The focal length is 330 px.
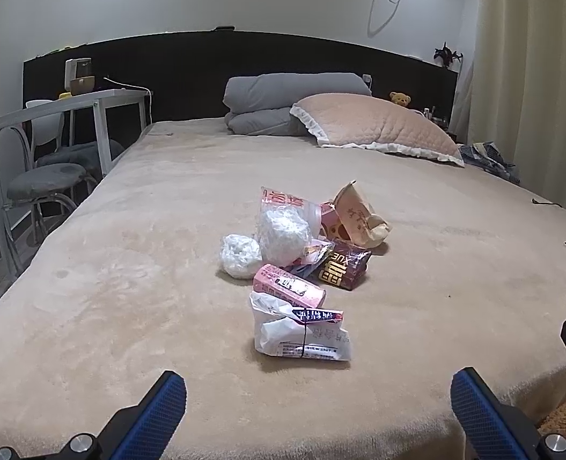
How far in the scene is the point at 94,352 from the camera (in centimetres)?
22.4

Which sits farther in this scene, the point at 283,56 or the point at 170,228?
the point at 283,56

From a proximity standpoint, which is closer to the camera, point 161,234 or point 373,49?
point 161,234

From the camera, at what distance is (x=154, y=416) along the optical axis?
0.085 m

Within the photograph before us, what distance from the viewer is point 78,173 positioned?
1.190 m

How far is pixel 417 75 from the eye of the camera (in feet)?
6.807

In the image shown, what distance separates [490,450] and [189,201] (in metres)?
0.511

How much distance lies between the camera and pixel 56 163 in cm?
126.5

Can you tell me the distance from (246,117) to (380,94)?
3.719ft

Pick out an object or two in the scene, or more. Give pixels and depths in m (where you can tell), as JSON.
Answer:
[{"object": "dark snack bag", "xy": [344, 268], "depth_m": 0.346}, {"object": "beige paper bag", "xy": [361, 217], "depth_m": 0.415}, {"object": "pink carton", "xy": [288, 290]}, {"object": "white wrapper", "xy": [300, 335], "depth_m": 0.236}, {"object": "beige bed", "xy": [156, 300], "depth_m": 0.297}]

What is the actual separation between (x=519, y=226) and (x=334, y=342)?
59.3cm

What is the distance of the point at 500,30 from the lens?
5.006 feet

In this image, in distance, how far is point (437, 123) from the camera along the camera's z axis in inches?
85.77

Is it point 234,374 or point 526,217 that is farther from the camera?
point 526,217

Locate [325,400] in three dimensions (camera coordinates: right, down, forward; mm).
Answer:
(29, 122, 215)

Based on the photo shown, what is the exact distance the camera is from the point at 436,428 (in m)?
0.210

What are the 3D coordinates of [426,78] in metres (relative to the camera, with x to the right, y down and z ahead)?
(0.997, -1.155, 2.098)

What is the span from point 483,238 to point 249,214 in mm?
385
